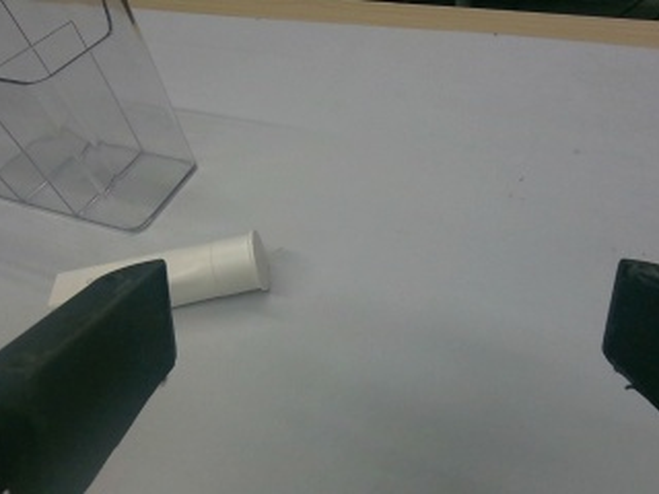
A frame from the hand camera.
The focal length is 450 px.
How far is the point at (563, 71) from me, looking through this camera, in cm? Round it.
29

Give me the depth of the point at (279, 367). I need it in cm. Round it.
18

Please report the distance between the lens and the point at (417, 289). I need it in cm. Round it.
19

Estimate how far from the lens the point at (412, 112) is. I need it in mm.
275

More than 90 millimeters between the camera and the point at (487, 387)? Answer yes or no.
yes

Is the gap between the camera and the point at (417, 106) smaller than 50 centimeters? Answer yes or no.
yes

